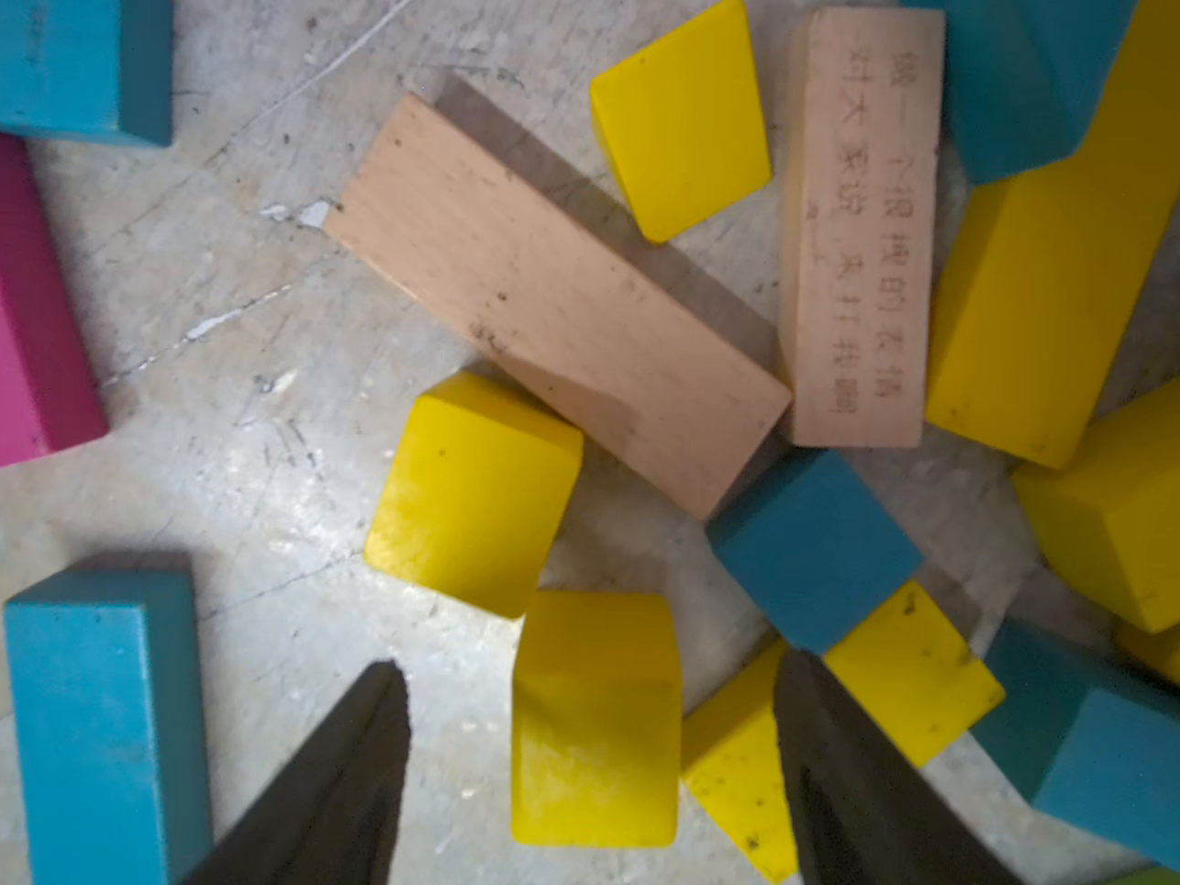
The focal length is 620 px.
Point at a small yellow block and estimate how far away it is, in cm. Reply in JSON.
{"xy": [594, 713], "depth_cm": 10.8}
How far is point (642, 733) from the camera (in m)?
0.109
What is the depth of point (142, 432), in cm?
13.3
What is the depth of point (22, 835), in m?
0.143
